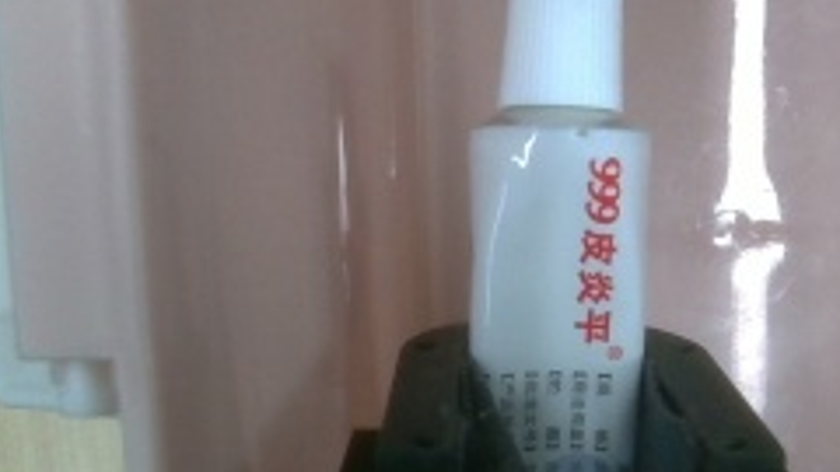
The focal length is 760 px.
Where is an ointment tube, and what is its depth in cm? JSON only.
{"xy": [558, 267], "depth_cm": 7.5}
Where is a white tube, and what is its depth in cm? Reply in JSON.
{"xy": [558, 316], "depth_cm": 7.5}
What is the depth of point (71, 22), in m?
0.08
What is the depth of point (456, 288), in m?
0.18
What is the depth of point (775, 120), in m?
0.17
